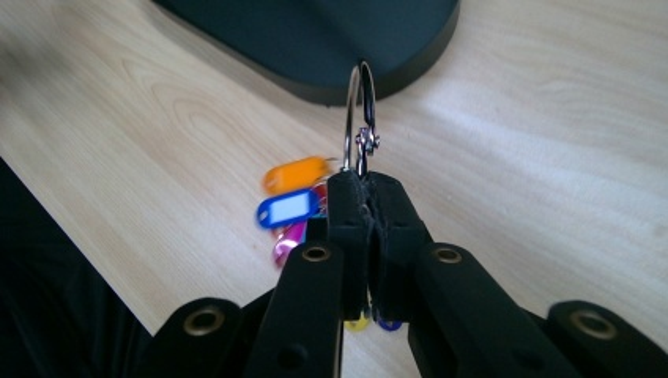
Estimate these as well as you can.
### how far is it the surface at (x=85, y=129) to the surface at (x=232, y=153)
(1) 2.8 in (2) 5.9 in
(2)

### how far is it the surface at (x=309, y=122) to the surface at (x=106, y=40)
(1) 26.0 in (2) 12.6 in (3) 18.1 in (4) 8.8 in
(4)

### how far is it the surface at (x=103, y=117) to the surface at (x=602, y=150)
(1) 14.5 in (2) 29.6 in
(1)

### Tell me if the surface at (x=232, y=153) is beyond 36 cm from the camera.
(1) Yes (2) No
(2)

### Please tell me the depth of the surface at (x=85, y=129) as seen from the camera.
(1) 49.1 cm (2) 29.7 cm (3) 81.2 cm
(2)

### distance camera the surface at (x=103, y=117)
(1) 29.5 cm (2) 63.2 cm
(1)

